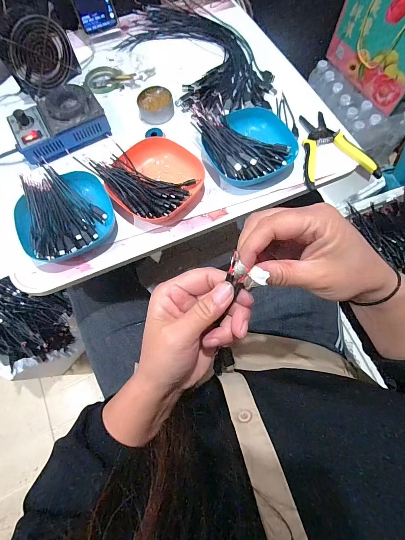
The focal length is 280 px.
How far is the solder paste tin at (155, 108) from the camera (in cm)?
50.7
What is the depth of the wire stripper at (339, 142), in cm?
46.6
